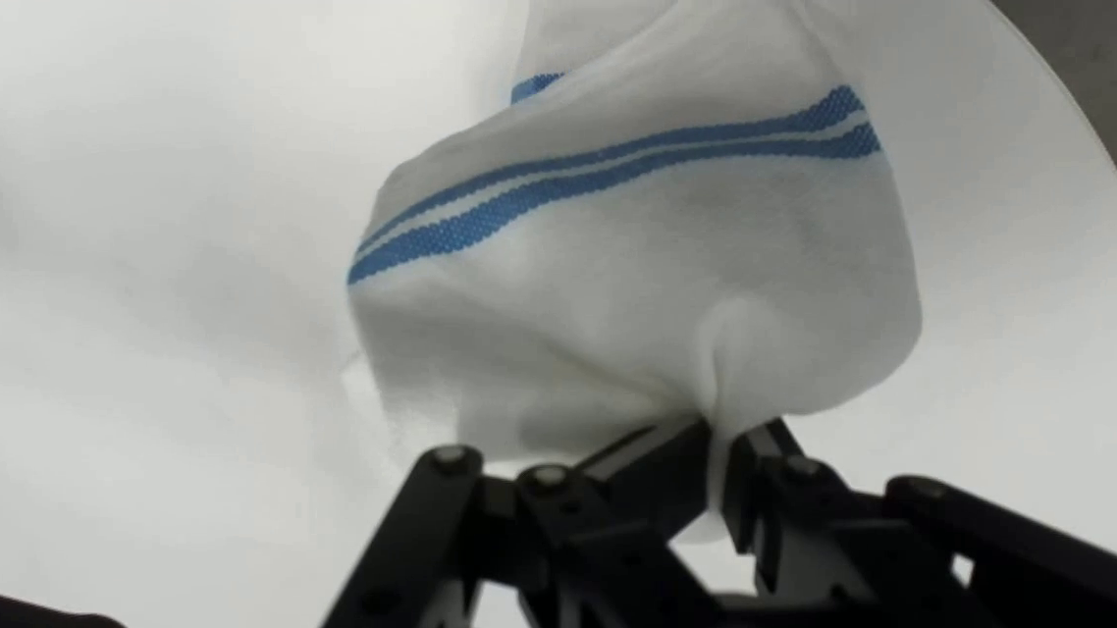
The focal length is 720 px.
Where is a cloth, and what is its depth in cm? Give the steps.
Pixel: (635, 256)
Endpoints: (356, 254), (893, 188)
Size in pixels = √((893 - 356)² + (254 - 188)²) = 541 px
True size ≈ 12.5 cm
Distance = focal length · true size / size in pixels = 720 · 12.5 / 541 = 16.6 cm
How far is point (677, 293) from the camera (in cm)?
16.0
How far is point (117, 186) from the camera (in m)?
0.357
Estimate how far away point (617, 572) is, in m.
0.100
